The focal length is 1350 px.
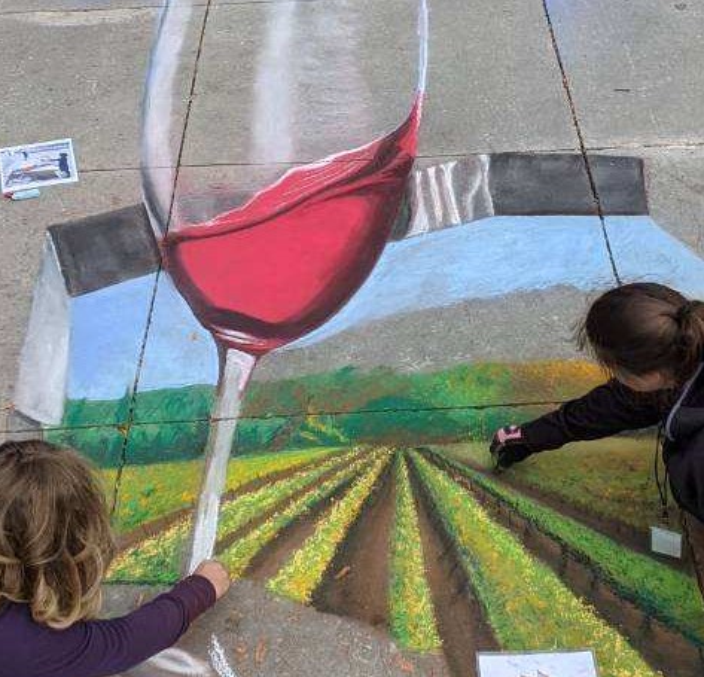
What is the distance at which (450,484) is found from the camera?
3.59m

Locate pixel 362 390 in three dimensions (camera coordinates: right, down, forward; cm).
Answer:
(3, 15, 390)

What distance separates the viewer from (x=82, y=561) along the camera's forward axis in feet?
8.51

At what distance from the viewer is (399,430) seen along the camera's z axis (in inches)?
148

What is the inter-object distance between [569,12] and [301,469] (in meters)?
2.93

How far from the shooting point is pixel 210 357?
405 centimetres

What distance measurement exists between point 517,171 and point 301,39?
134 cm

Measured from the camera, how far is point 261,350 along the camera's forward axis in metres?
4.08

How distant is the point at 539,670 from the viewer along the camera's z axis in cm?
311

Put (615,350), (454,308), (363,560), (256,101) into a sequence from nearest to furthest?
(615,350), (363,560), (454,308), (256,101)

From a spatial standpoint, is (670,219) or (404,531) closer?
(404,531)

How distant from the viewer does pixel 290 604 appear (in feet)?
10.9

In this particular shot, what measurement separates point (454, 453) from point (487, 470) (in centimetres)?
11

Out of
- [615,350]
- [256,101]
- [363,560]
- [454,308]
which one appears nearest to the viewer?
[615,350]

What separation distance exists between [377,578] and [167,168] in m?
2.05

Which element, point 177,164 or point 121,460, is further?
point 177,164

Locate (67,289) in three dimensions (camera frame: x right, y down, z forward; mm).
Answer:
(-905, -160, 4334)

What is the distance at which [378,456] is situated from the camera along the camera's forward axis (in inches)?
145

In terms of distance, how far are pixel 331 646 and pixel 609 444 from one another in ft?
3.22

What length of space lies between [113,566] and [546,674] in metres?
1.10

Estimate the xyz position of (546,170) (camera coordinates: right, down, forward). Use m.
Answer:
(0.70, -0.60, 4.76)

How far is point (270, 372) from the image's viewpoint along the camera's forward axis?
399 centimetres

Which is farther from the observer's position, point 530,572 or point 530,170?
point 530,170
